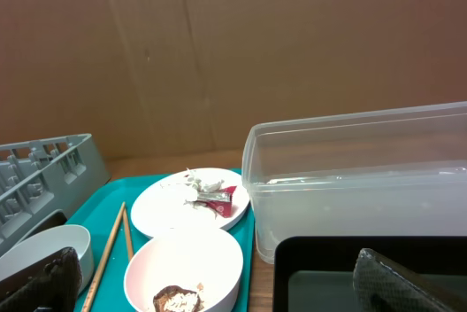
The off-center distance of the teal tray at (x=95, y=215) from the gripper centerline is 20.6 cm left.
The gap between the jaw tips and the black tray at (x=459, y=261) is about 28.8 cm.
Moving straight along its axis, the tool tip reaches the level of the teal tray at (x=95, y=215) after 32.9 cm.
